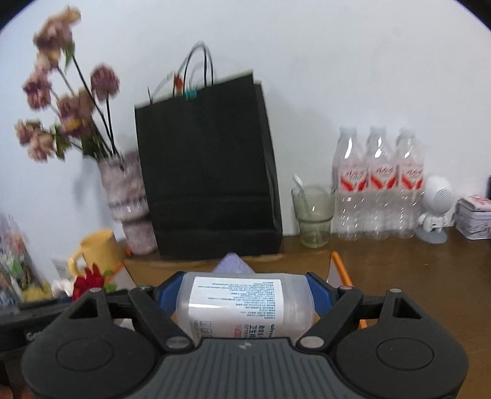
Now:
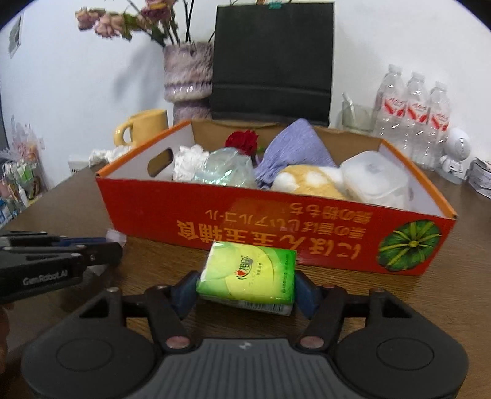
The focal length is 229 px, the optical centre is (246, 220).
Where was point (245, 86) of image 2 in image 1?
[178, 201]
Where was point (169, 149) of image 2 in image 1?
hidden
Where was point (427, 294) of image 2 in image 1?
out of view
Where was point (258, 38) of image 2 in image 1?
[180, 142]
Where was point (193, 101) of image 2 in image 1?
[136, 220]
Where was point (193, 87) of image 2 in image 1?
[132, 205]
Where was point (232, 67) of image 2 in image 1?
[162, 182]
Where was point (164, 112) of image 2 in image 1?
[111, 235]
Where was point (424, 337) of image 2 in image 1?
on the gripper
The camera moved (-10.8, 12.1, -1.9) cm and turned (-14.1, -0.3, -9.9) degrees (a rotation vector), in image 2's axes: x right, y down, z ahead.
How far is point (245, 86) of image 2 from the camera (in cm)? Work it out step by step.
In image 1: (178, 201)
Lens distortion: too large to triangulate
Depth by eye ≈ 41.6 cm
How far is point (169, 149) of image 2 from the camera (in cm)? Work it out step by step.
In image 1: hidden, so can't triangulate
Depth by eye ≈ 30.9 cm
